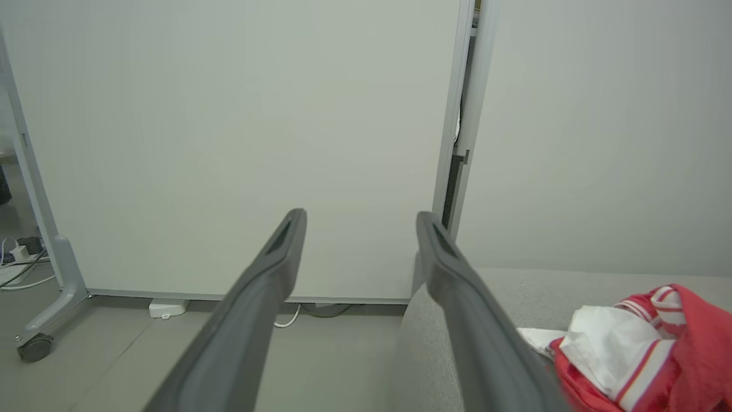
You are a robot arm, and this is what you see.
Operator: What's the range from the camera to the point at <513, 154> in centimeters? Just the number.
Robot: 64.4
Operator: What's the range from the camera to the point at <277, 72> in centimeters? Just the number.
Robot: 57.7
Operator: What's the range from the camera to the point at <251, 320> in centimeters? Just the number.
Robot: 6.6
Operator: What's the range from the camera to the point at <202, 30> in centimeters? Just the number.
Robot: 54.5
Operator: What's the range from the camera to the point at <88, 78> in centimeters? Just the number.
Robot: 56.9
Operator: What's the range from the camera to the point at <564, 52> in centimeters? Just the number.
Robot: 56.3
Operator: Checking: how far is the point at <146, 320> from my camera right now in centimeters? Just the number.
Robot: 76.8
